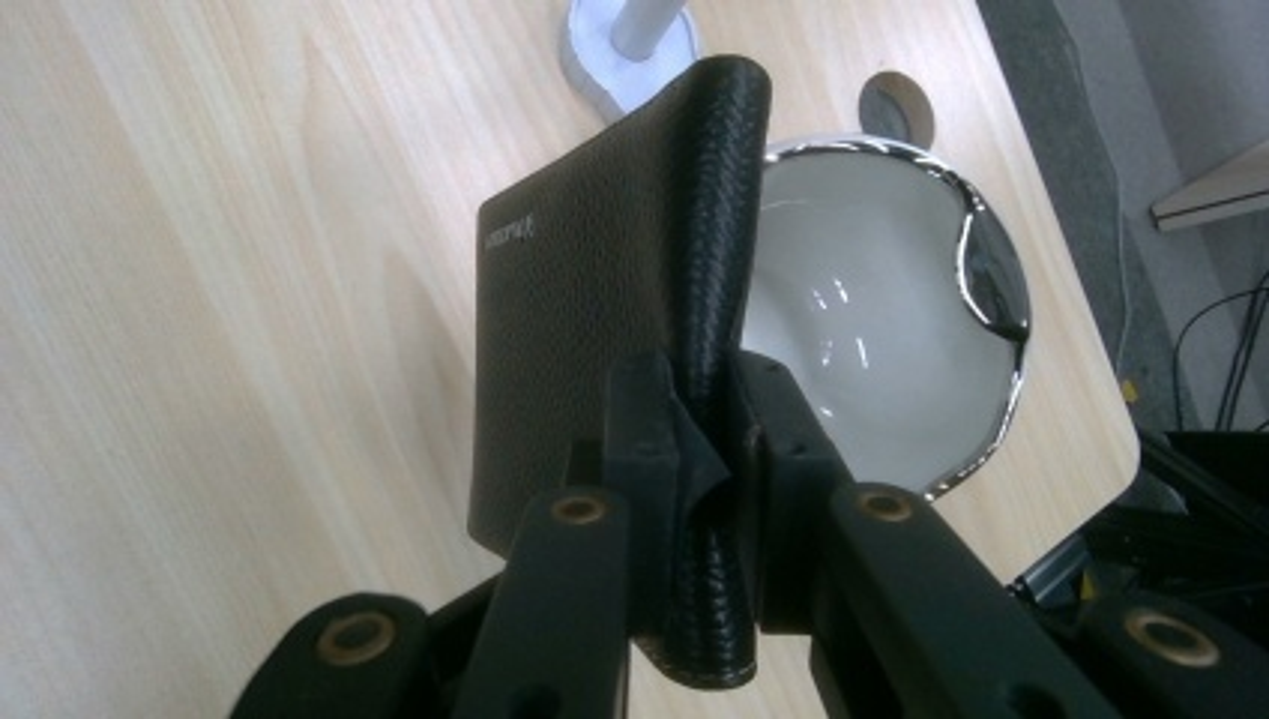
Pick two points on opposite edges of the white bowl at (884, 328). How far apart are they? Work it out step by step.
Real size: about 12.1 cm
Edges: (779, 143), (993, 447)
Apparent size = sqrt((993 - 779)^2 + (447 - 143)^2) = 372 px
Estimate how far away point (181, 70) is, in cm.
22.9
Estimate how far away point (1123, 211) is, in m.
1.324
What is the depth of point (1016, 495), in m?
0.345
